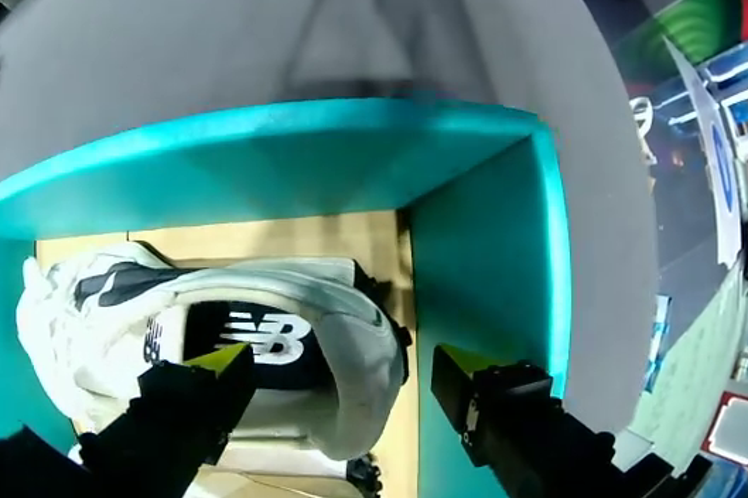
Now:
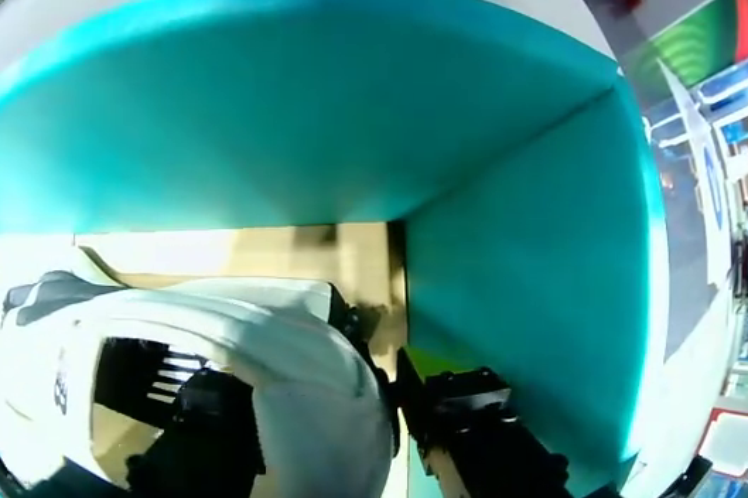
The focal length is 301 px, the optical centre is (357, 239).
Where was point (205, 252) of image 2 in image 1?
[247, 239]
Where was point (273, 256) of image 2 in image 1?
[303, 240]
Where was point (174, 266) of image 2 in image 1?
[221, 252]
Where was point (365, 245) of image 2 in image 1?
[378, 229]
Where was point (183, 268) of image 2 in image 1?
[228, 253]
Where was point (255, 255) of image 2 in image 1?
[289, 239]
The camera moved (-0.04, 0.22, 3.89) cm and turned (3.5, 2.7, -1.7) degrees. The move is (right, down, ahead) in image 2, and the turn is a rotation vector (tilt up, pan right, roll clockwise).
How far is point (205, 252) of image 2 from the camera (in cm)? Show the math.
In image 1: (247, 239)
Lens distortion: too large to triangulate
Depth ≈ 14.4 cm
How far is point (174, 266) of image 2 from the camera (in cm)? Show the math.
In image 1: (221, 252)
Lens distortion: too large to triangulate
Depth ≈ 14.0 cm
